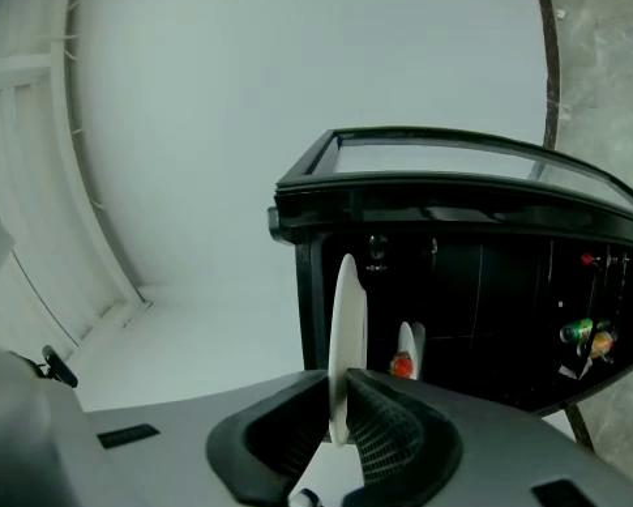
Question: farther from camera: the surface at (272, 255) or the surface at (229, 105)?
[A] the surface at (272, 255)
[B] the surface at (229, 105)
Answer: [A] the surface at (272, 255)

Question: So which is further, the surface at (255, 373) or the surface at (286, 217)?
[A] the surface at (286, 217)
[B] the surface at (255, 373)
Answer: [B] the surface at (255, 373)

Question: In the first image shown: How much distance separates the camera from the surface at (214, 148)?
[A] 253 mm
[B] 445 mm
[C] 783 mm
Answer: [C] 783 mm

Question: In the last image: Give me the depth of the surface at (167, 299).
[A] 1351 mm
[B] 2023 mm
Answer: [A] 1351 mm

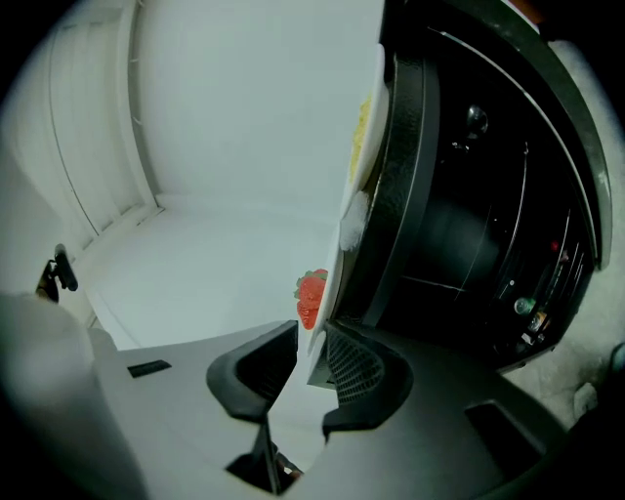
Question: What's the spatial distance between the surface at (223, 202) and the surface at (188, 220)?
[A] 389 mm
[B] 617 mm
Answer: [A] 389 mm

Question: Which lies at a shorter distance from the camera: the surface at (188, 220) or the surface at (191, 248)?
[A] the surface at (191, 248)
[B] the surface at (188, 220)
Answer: [A] the surface at (191, 248)

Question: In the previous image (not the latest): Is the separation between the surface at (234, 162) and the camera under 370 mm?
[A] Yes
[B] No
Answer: [B] No

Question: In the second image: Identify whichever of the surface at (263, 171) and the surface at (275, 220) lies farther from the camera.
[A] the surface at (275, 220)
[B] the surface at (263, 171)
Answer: [A] the surface at (275, 220)

